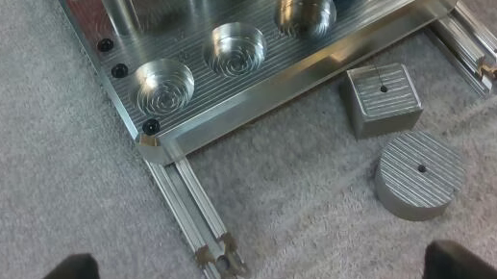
Operator: Measured horizontally, which side edge of the photo is a longer distance from the round grey disc: right or left?
Robot: left
Operator: If the camera rolled a full turn around its lens axis, which side of the image would the round grey disc be on, left or right?
Robot: right
Operator: Is the pixel column number of the square block located at (379, 94) higher than that of the image's centre column?
Robot: yes
